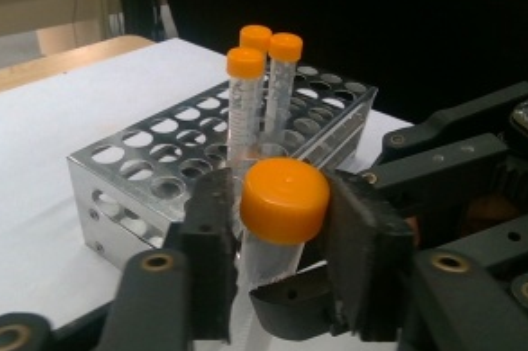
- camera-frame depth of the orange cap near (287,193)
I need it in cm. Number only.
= 9.7
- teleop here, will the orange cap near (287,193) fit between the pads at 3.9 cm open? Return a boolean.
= True
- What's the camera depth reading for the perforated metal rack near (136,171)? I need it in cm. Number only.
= 21.8
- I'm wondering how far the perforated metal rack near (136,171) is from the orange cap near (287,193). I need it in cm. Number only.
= 14.0
